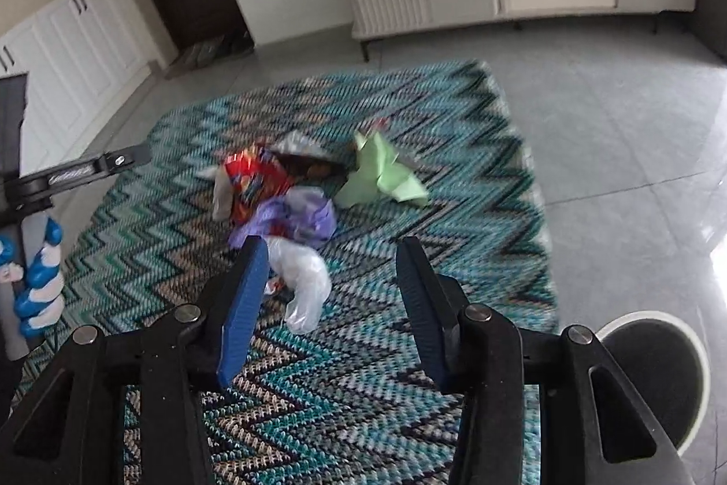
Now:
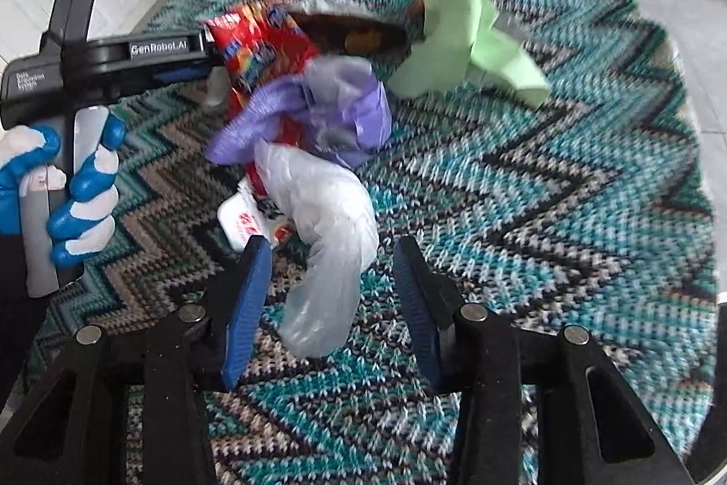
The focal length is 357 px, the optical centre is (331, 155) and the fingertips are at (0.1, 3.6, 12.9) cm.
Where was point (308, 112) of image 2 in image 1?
[288, 218]
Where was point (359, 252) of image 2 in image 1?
[320, 292]
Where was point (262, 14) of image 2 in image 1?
[255, 154]
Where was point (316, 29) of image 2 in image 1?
[288, 161]
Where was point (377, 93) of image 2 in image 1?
[327, 207]
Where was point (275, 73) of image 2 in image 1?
[265, 193]
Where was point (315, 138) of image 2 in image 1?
[293, 233]
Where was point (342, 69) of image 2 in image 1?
[307, 194]
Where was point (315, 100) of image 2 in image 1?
[292, 211]
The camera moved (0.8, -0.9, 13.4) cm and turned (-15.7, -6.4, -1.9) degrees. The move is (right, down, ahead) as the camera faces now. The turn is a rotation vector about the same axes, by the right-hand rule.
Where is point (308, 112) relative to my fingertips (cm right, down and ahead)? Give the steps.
In image 1: (288, 218)
Lens distortion: small
With the camera's turn undone = (288, 218) rotated by (15.7, 6.4, 1.9) degrees = (328, 118)
Shift in x = 328 - 308 = 20 px
Pixels from centre = 328 - 331 = -3 px
Depth = (focal length * move right - pixels from centre * move ahead) / shift = (357 * 0.8 - (-3) * 13.4) / 20 = (285.6 - (-40.2)) / 20 = 325.8 / 20 = 16.3 cm
Right of the camera = (x - centre x) * depth / focal length = (308 - 331) * 16.3 / 357 = -1.1 cm
Down from the camera = (y - centre y) * depth / focal length = (112 - 155) * 16.3 / 357 = -2.0 cm
From the fingertips = (right, down, depth) - fingertips = (-1.1, -2.0, 16.3) - (0.1, 3.6, 12.9) = (-1.2, -5.6, 3.4) cm
Between the fingers? no
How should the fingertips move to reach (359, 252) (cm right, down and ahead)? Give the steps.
In image 1: (320, 292)
Lens distortion: too large to triangulate
Depth by eye: about 13.2 cm
Right of the camera = (x - centre x) * depth / focal length = (359 - 331) * 13.2 / 357 = 1.0 cm
Down from the camera = (y - centre y) * depth / focal length = (252 - 155) * 13.2 / 357 = 3.6 cm
From the fingertips = (right, down, depth) - fingertips = (1.0, 3.6, 13.2) - (0.1, 3.6, 12.9) = (0.9, 0.0, 0.3) cm
Between the fingers? yes
